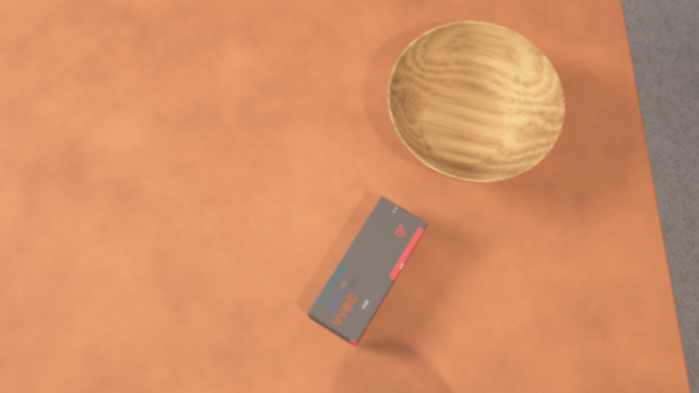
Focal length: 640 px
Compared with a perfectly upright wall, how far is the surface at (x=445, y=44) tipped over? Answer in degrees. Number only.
28
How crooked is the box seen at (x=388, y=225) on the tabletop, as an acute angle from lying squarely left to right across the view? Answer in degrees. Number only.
58
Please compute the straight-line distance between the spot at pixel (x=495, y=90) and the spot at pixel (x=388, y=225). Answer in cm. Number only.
15.9
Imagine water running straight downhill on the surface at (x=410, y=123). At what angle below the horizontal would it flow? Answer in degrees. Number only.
52
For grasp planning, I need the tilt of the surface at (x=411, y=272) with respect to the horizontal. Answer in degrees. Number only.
0
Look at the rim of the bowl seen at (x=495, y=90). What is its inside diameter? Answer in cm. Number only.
13.4
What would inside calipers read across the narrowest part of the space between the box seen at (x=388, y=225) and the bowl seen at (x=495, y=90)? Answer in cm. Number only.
3.6
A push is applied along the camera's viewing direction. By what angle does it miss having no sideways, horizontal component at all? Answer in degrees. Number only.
18
